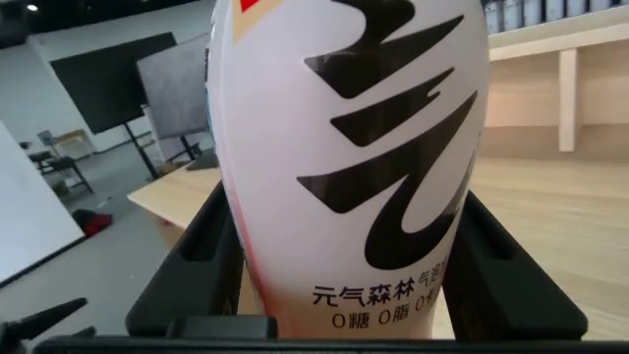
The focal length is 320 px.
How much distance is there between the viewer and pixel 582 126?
544 mm

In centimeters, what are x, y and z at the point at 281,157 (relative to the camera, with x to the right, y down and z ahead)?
(-0.6, -0.4, 6.1)

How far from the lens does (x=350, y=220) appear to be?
0.065 meters

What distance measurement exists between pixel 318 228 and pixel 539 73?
0.668 m

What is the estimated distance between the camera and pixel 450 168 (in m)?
0.067

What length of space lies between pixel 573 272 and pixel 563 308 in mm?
334

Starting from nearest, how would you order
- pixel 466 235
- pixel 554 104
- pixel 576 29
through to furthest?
1. pixel 466 235
2. pixel 576 29
3. pixel 554 104

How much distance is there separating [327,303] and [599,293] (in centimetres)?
34.9

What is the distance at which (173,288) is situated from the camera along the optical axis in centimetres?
7.1

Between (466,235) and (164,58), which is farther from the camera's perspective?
(164,58)

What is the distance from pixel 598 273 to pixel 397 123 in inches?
14.88

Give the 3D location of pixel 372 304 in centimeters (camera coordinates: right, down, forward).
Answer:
(1.4, 3.0, 7.6)

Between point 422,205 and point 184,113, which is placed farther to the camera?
point 184,113

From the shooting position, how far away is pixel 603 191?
0.399 meters

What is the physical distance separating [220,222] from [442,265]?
2.41 inches

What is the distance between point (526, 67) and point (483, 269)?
64.3 cm

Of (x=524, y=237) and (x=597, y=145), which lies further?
(x=597, y=145)

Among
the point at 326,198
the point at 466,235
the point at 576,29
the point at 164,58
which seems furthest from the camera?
the point at 164,58

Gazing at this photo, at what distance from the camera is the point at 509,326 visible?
0.064 meters

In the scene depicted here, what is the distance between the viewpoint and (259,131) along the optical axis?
0.060 metres

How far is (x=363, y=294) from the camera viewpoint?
0.243ft

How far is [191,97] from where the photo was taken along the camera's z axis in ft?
3.823

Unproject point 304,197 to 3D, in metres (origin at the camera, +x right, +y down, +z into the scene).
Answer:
(-0.002, 0.004, 0.064)
